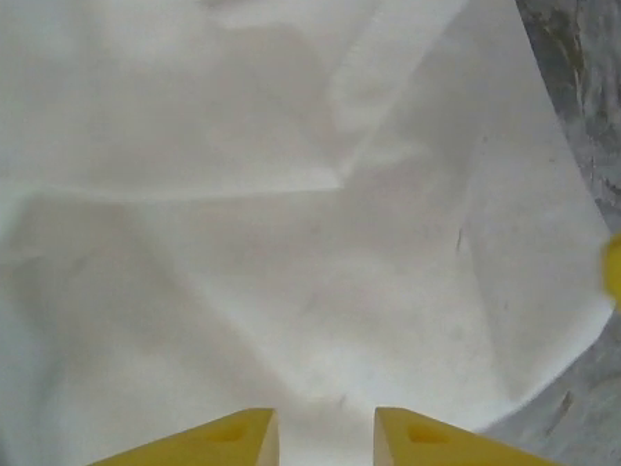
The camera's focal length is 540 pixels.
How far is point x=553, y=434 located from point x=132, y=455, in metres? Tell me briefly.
Roughly 0.226 meters.
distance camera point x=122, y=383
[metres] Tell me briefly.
0.164 meters.
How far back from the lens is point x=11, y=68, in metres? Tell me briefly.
Around 0.157 meters.
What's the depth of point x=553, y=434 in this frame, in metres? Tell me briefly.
Somewhere near 0.243 meters.
